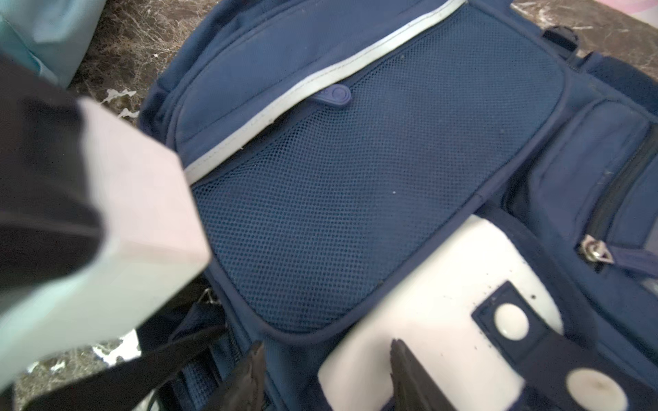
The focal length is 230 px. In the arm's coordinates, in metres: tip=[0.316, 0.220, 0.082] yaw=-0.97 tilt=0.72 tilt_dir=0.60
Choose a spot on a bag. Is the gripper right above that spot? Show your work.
Bag: at (348, 122)
Where the gripper would land: (324, 334)
Offset right in the image ≈ 0.014 m
Offset up in the image ≈ 0.102 m
Image right, in the arm's axes = (cos(yaw), sin(yaw)) = (cos(-0.97), sin(-0.97)) = (0.565, -0.825)
Image up, in the arm's axes = (-sin(yaw), cos(yaw)) = (0.825, 0.565)
Move = offset right × image right + offset up × image up = 0.014 × (0.565, -0.825) + 0.102 × (0.825, 0.565) = (0.092, 0.046) m
New position = tip + move = (0.316, 0.220) + (0.092, 0.046) = (0.408, 0.266) m
Length of the move = √(0.092² + 0.046²) = 0.103 m
Lined up (within 0.02 m)? 0.103 ≥ 0.02, so no
